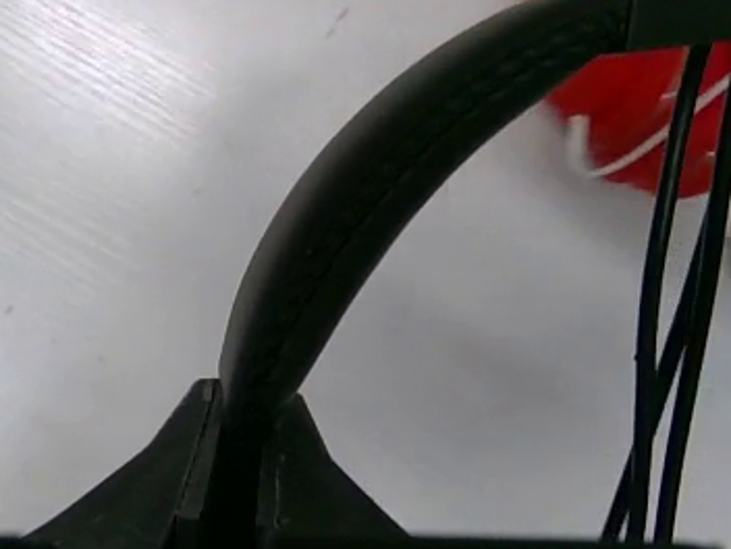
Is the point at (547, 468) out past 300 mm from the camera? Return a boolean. True
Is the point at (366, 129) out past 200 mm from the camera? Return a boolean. False
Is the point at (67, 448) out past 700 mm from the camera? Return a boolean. False
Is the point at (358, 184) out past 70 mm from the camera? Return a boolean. True
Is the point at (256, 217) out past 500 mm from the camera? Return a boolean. False
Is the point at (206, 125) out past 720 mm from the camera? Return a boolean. False
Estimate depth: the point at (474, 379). 431 mm
